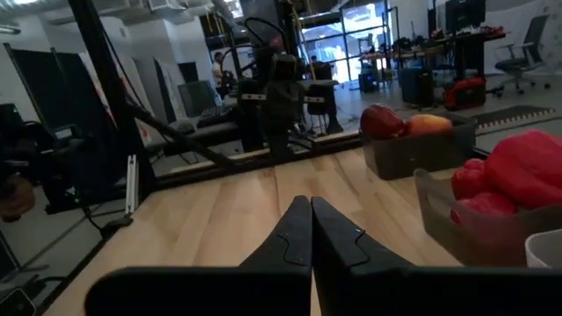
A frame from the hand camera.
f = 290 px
Please compute the straight-line distance between the surface at (399, 121) and the surface at (506, 220). Report lengths in inches. Just the number.
12
From where the camera stands, is the surface at (241, 118) or the surface at (277, 243) closer?
surface at (277, 243)
What's the range from the camera to the surface at (188, 154), in inches? Just the number.
38
